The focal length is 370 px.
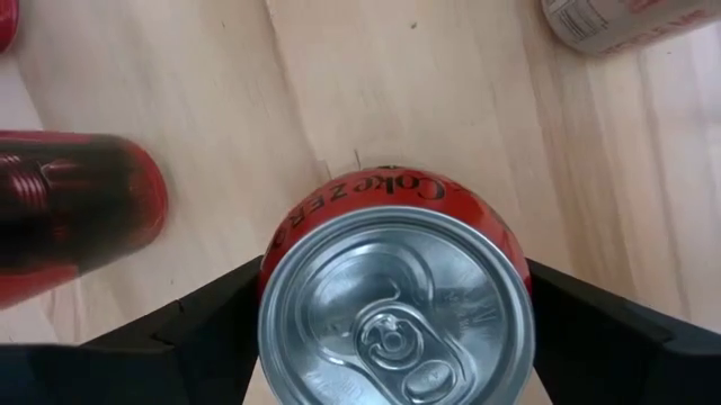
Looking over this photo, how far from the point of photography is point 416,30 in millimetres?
177

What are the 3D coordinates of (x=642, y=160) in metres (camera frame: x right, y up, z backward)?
(0.141, 0.022, -0.178)

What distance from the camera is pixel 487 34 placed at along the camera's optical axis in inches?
6.88

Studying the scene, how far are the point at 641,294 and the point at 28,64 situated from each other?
34.7 cm

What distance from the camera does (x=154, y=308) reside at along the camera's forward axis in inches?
8.37

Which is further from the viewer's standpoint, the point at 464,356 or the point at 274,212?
the point at 274,212

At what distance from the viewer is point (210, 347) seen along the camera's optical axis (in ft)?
0.231

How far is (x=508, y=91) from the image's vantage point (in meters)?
0.178

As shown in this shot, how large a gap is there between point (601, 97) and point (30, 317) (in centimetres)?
34.2

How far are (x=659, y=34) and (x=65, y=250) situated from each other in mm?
232

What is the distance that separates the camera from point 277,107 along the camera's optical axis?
188mm

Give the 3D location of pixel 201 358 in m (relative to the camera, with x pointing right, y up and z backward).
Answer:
(-0.029, -0.029, -0.067)

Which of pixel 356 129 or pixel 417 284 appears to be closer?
pixel 417 284

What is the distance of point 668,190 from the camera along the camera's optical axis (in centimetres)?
18.0

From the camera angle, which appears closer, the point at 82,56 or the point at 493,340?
the point at 493,340

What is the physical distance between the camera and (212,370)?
0.072 meters

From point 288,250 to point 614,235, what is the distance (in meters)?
0.180
